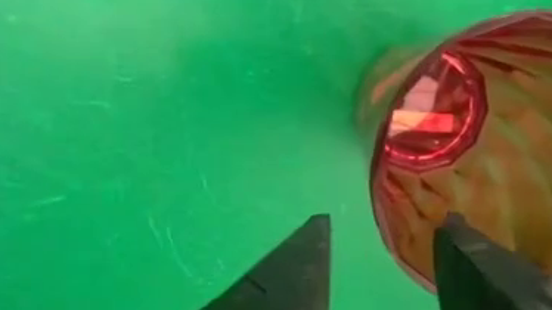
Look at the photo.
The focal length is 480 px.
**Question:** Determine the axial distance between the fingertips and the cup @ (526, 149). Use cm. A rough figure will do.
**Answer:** ~5 centimetres

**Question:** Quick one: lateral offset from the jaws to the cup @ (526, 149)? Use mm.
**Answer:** right 47 millimetres

